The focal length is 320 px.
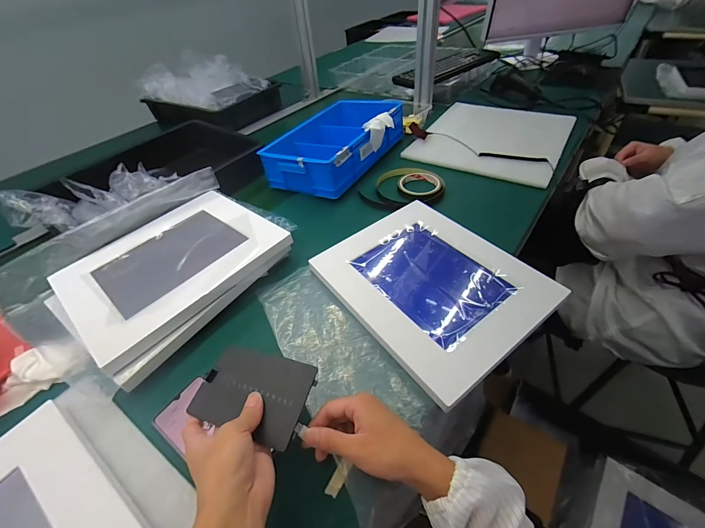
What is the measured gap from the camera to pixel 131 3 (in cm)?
176.1

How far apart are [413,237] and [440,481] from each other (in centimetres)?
36.2

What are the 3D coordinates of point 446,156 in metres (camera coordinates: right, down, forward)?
(0.226, -0.258, 0.761)

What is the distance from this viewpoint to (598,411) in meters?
0.97

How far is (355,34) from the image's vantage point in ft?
7.20

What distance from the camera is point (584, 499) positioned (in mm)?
770

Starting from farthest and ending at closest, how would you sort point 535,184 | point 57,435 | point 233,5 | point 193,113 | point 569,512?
point 233,5, point 193,113, point 569,512, point 535,184, point 57,435

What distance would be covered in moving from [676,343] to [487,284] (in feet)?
1.49

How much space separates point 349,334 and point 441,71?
903 millimetres

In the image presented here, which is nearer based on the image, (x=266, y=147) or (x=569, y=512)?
(x=266, y=147)

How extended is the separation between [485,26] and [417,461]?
4.299 ft

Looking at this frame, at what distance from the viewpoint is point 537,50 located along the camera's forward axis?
46.80 inches

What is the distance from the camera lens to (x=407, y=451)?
285 millimetres

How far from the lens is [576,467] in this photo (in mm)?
797

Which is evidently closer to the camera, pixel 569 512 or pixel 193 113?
pixel 569 512

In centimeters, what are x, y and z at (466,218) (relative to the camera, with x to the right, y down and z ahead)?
(22.1, -8.7, 61.7)

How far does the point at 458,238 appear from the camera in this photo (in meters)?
0.54

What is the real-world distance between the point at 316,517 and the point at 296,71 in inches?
55.13

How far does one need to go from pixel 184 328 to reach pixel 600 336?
2.633 feet

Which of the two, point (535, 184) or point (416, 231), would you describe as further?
point (535, 184)

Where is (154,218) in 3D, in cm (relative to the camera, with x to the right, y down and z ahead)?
(-36.9, -8.5, 59.3)

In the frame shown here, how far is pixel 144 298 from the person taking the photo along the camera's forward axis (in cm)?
45.6

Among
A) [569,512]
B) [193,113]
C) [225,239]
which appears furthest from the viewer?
[193,113]
